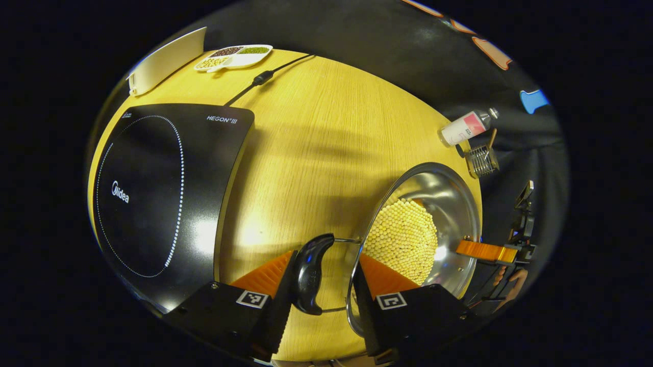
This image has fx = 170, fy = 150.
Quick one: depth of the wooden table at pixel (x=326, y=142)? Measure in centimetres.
20.8

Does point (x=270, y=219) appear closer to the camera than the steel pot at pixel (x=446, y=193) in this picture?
yes

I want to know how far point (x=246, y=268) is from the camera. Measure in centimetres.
13.9

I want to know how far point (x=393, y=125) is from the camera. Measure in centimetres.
26.6

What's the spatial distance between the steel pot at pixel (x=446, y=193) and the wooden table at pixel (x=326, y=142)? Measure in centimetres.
19.4

